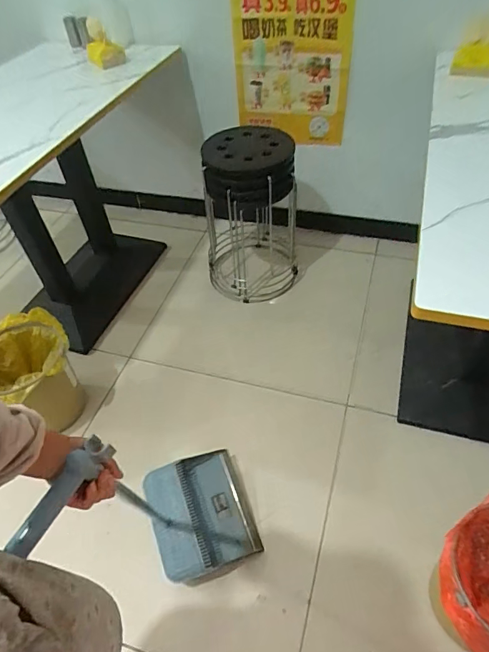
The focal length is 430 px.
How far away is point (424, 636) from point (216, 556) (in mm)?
502

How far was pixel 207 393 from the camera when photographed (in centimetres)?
147.2

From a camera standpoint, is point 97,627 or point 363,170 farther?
point 363,170

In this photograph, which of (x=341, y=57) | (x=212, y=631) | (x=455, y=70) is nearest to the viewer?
(x=212, y=631)

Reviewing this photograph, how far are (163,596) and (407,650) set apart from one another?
56.3cm

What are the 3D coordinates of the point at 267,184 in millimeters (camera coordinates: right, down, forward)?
(73, -444, 1384)

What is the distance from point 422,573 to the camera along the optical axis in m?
1.040

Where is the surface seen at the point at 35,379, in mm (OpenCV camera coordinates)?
(-574, 148, 1181)

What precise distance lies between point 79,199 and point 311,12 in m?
1.233

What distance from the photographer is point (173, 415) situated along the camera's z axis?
143.3 cm

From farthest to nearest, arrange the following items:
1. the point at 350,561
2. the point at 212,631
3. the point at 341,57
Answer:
1. the point at 341,57
2. the point at 350,561
3. the point at 212,631

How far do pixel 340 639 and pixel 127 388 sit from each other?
937 millimetres

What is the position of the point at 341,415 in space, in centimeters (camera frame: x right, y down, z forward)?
(30.5, 28.3, 135.6)

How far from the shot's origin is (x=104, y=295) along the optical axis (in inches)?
63.83

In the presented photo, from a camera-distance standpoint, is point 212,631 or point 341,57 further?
point 341,57

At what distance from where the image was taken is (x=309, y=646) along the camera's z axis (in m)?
0.937

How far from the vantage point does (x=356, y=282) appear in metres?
1.659

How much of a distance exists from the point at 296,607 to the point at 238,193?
115.8cm

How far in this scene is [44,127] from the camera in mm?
1159

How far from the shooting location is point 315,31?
142.6cm

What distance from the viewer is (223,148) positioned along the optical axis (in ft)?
4.611

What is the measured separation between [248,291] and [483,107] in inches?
35.71

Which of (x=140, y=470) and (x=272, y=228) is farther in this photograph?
(x=272, y=228)
